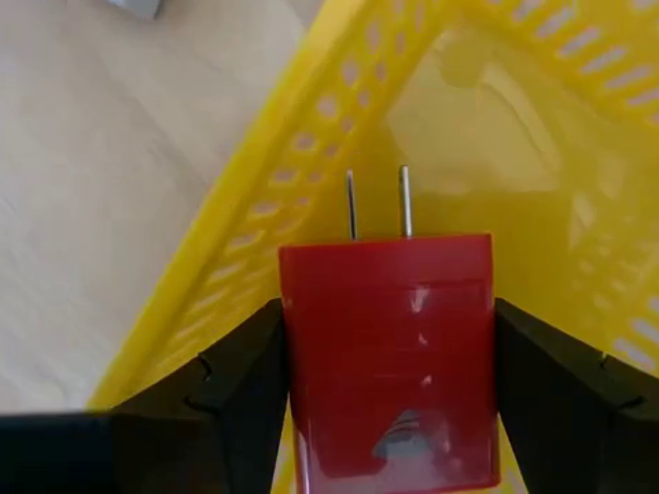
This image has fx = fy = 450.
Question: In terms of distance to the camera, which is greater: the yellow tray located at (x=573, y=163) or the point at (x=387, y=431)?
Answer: The yellow tray located at (x=573, y=163).

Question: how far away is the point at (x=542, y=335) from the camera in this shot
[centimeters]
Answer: 8.1 centimeters.

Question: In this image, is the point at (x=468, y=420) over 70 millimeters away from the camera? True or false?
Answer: True.

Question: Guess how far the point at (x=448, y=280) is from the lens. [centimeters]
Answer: 8.8 centimeters.

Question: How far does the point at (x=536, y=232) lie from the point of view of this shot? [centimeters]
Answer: 11.9 centimeters.

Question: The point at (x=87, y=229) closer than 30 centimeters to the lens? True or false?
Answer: True.

